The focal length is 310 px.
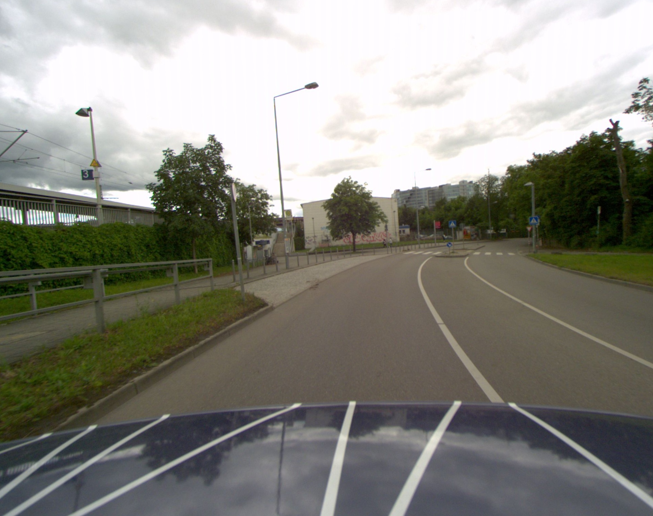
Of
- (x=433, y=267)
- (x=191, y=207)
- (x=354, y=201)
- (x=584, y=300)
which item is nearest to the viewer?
(x=584, y=300)

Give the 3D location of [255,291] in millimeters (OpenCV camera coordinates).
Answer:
(-2399, 1163, 11132)

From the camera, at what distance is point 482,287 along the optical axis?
1038cm

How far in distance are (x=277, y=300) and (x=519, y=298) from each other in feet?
22.6

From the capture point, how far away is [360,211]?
43988 mm

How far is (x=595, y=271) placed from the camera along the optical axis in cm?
1168

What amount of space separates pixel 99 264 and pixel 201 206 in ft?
20.6

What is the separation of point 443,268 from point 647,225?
13926 mm

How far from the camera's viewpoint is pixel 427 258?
82.9 ft

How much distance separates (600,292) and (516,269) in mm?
6826

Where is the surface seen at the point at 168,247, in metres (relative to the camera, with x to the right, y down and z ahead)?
(-9.69, -0.67, 20.24)

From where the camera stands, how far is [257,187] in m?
32.7

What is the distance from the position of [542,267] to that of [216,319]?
16690mm

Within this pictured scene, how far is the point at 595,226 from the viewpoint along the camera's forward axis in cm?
2528

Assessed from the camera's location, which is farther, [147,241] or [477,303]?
[147,241]

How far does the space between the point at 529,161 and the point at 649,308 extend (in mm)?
42575

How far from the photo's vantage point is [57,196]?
30.1 meters

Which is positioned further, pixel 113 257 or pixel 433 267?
pixel 433 267

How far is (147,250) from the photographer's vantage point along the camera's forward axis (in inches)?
723

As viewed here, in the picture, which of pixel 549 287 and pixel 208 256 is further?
pixel 208 256

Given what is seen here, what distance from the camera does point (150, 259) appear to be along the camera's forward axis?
18076mm

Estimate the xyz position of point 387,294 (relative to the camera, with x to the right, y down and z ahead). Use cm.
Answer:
(198, 115, 978)

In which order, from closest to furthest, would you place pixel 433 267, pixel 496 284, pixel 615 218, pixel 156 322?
pixel 156 322 < pixel 496 284 < pixel 433 267 < pixel 615 218
